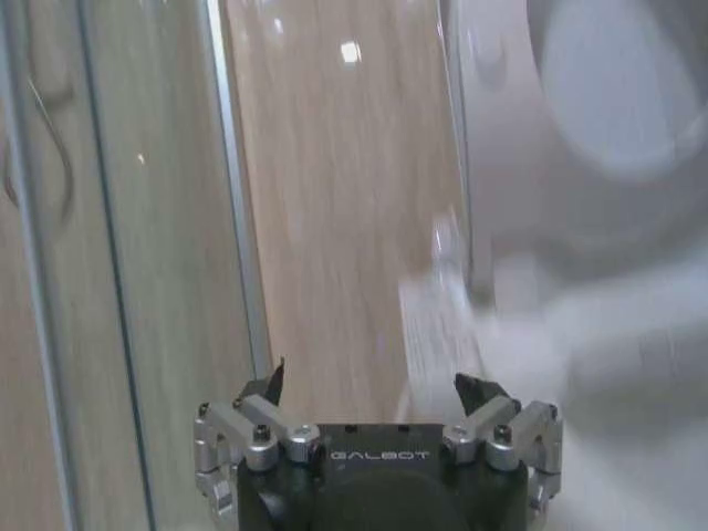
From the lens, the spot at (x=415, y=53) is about 0.742 meters away.
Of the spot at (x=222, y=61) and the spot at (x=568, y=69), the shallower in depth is the spot at (x=568, y=69).
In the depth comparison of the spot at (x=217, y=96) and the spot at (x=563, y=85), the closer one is the spot at (x=563, y=85).
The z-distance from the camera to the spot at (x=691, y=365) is 0.367 meters.
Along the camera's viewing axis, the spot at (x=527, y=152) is 0.381 meters out.
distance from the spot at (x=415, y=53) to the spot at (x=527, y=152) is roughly 0.443 meters
